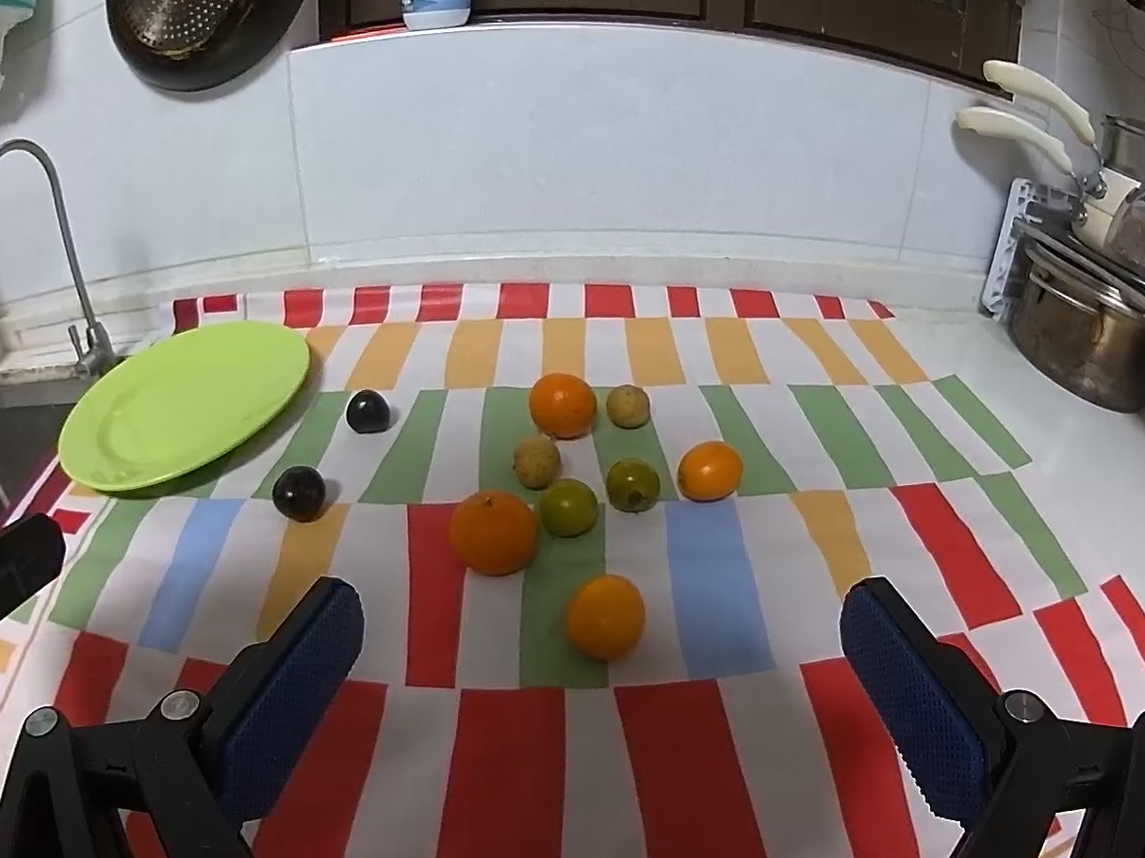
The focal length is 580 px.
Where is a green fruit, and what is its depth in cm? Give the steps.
Position in the image: (570, 507)
Edge pixels: (569, 478), (569, 537)
Apparent span = 537 - 478 = 59 px
True span ~ 2.9 cm
Depth = focal length * true span / apparent span = 580 * 2.9 / 59 = 28.5 cm
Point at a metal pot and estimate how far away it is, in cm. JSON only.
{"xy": [1077, 332], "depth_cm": 40.9}
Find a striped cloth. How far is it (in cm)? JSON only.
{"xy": [501, 804], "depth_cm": 17.2}
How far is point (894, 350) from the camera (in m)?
0.468
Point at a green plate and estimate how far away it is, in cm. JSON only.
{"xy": [193, 396], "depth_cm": 37.0}
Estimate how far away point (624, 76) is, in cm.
42.9
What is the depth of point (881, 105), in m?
0.452
